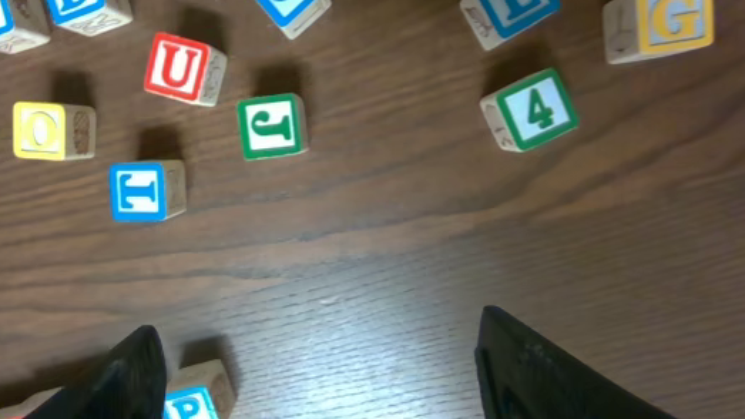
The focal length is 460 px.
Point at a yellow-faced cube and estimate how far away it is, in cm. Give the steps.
Pixel: (53, 126)
Edge pixels: (55, 104), (55, 160)
Size in the image = 160 - 104 = 56 px
Real size ≈ 2.9 cm
Distance = focal length × real size / size in the image = 460 × 2.9 / 56 = 23.8 cm
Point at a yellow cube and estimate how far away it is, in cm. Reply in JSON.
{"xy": [658, 19], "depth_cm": 20.2}
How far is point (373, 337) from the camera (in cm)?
26.6
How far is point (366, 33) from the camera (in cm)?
24.8
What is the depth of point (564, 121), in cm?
21.2
